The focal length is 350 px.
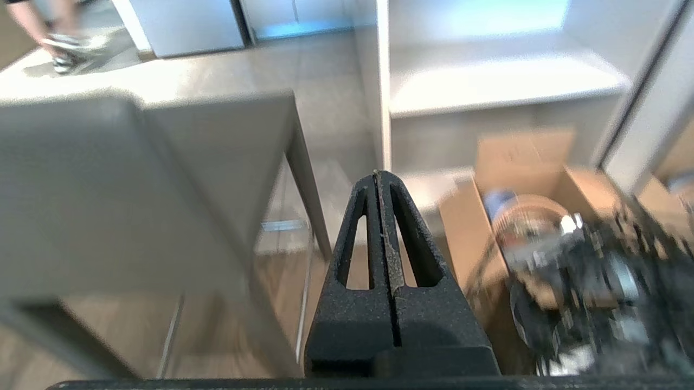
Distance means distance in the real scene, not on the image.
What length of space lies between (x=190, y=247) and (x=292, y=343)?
0.65m

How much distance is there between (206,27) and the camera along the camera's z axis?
222.6 centimetres

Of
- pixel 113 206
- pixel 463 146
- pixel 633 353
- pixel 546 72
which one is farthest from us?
pixel 463 146

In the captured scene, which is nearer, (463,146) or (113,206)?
(113,206)

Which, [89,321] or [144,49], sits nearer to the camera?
[89,321]

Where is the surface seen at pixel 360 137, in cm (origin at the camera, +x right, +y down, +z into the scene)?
(4.6, -25.0, 149.3)

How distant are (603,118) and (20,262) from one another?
1.13 meters

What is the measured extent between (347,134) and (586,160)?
0.89 meters

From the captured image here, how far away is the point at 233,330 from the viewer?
0.94 metres

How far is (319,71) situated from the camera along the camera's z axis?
6.464 ft

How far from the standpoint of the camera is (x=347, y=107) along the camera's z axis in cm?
167.2

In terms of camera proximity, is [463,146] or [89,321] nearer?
[89,321]

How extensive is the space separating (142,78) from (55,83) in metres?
0.63

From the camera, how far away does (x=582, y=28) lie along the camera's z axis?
2.951 feet

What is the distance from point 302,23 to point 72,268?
231.8 cm

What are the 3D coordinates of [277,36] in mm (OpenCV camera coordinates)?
(-493, -1095, 2380)

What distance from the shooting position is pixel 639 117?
0.80 m

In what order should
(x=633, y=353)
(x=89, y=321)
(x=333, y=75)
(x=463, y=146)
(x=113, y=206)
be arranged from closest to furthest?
(x=113, y=206) < (x=633, y=353) < (x=89, y=321) < (x=463, y=146) < (x=333, y=75)

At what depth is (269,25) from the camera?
7.632 ft

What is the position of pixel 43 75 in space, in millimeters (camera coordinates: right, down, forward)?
(-2104, -831, 2378)

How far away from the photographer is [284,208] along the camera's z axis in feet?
4.09

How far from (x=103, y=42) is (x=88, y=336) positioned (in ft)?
9.75

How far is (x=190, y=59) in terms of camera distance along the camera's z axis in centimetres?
229.8
